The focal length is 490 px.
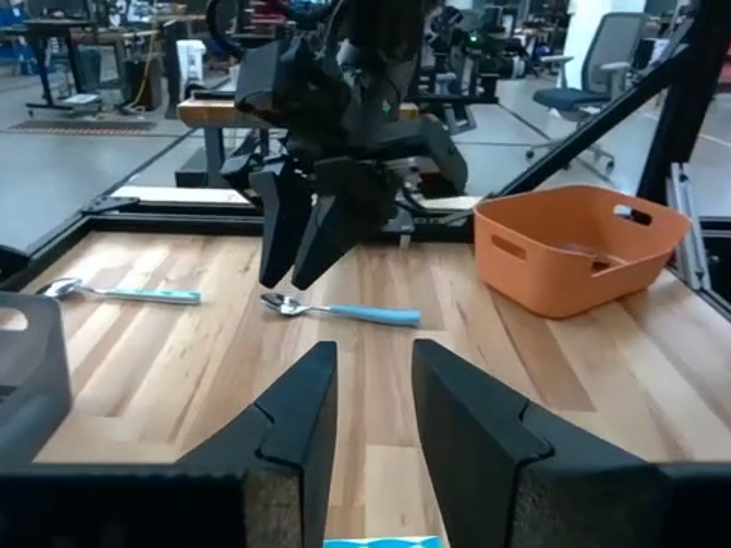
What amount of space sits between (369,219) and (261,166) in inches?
3.51

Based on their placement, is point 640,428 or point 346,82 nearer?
point 346,82

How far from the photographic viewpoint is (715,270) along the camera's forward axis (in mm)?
657

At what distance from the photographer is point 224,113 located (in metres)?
1.564

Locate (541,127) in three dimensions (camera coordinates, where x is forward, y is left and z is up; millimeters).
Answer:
(4221, -1463, 1228)

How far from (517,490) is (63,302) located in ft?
1.751

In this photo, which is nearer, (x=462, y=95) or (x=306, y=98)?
(x=306, y=98)

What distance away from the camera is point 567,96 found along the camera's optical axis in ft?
12.149

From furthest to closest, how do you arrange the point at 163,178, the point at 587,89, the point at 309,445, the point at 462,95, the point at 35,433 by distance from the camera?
the point at 587,89 > the point at 163,178 > the point at 462,95 > the point at 35,433 > the point at 309,445

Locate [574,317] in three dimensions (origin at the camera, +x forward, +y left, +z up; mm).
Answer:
(496, -205, -43)

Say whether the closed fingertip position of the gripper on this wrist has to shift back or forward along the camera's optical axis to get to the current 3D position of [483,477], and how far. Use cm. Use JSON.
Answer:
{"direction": "back", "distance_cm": 3.9}

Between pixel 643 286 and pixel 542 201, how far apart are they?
140 millimetres

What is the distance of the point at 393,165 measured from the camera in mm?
297

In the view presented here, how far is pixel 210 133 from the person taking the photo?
1.632m

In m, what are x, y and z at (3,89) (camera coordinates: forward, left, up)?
(5.401, 4.171, 2.135)

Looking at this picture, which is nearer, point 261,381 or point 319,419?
point 319,419

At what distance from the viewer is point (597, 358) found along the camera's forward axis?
1.442 feet

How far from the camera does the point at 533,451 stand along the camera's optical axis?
62 mm

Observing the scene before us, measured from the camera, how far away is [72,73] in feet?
16.778

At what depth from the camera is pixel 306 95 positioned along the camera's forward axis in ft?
0.934

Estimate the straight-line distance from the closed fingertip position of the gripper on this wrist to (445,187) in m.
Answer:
0.205

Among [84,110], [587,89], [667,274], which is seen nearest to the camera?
[667,274]

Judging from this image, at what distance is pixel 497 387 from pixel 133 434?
0.328m

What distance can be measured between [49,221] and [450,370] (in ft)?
10.946

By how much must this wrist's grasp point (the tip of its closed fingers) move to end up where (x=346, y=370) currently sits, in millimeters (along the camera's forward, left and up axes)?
(299, 20, -60)

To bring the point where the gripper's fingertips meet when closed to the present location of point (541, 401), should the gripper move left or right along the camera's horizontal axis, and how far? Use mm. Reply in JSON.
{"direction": "right", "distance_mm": 132}

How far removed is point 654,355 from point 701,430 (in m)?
0.090
